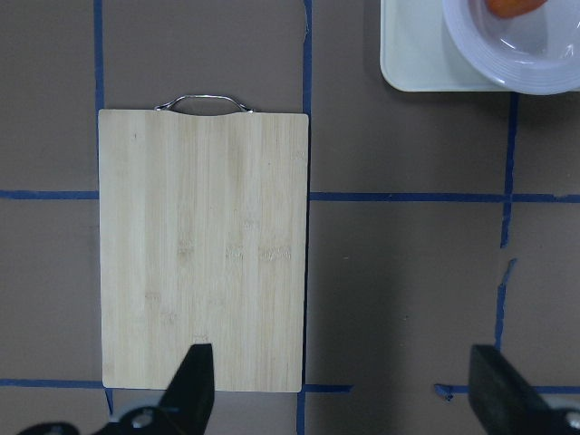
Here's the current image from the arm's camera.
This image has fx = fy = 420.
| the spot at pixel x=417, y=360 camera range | 52 centimetres |
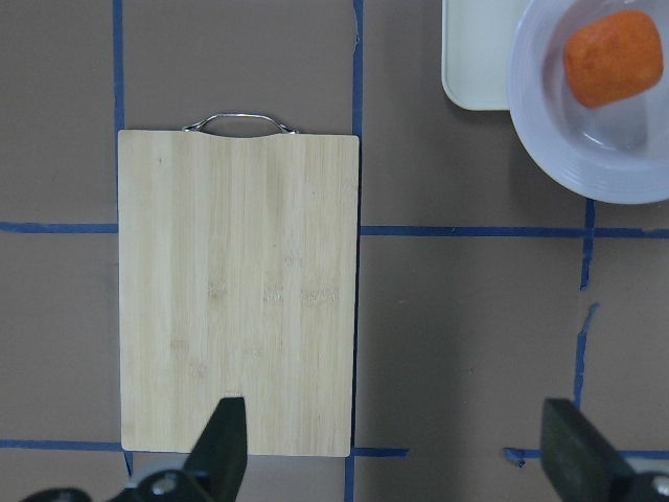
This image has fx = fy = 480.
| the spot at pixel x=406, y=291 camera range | 51 centimetres |
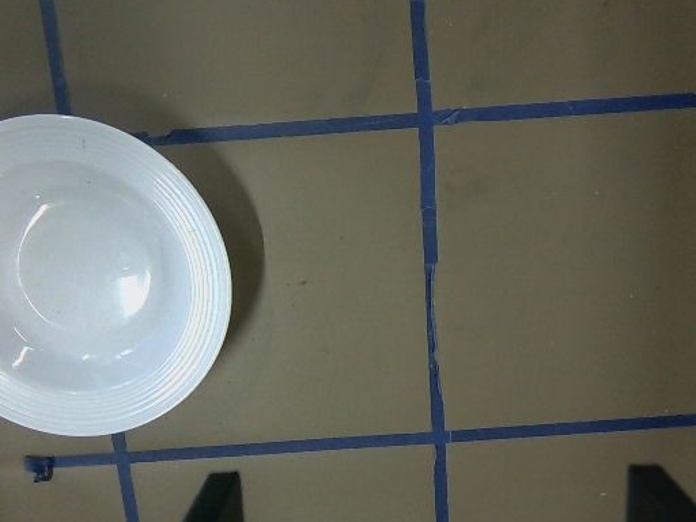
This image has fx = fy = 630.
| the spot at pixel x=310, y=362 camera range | 47 centimetres |
